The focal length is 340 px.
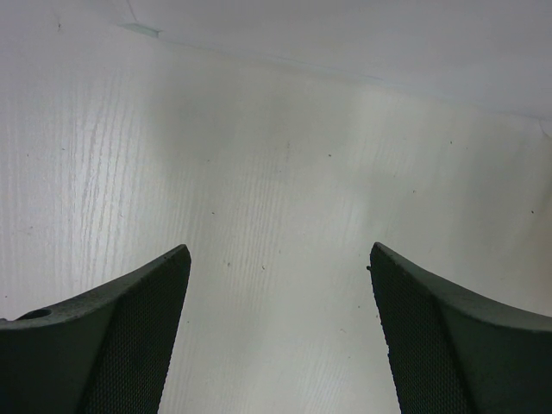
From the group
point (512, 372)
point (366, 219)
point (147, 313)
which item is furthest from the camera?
point (366, 219)

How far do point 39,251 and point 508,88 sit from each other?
1.289 feet

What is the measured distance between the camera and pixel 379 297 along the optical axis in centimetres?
13.4

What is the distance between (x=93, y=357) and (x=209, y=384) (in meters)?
0.277

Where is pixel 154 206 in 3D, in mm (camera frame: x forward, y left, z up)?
(251, 94, 1)

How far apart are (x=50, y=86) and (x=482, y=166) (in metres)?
0.370

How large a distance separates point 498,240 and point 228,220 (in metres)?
0.306

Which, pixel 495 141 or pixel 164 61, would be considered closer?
pixel 164 61

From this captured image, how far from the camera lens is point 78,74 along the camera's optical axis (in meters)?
0.211

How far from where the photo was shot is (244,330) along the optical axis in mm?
310

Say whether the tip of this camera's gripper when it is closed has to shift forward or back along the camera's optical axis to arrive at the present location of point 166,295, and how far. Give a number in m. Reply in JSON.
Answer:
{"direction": "back", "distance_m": 0.029}

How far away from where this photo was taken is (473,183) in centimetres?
34.0

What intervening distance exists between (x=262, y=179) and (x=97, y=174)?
0.390 ft

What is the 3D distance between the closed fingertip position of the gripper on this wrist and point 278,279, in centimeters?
16.1

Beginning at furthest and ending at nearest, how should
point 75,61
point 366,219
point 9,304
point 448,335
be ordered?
point 366,219 → point 9,304 → point 75,61 → point 448,335

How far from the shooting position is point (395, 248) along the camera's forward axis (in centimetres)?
33.5

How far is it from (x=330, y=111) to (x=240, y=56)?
8.2 centimetres

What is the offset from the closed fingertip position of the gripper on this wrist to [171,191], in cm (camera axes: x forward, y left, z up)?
(10.2, 8.0, 3.1)

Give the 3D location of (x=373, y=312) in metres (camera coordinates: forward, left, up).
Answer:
(0.353, -0.096, -0.109)

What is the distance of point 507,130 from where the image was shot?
0.332 m

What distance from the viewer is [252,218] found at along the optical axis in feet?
0.911

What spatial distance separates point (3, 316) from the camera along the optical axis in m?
0.241

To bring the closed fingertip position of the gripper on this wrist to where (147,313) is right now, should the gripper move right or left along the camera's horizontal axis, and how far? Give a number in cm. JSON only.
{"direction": "left", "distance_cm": 4.0}

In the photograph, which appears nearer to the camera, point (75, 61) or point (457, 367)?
point (457, 367)

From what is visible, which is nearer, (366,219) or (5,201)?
(5,201)

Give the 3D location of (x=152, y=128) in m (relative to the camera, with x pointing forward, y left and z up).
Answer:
(0.234, 0.089, 0.055)

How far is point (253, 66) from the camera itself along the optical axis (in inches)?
9.50
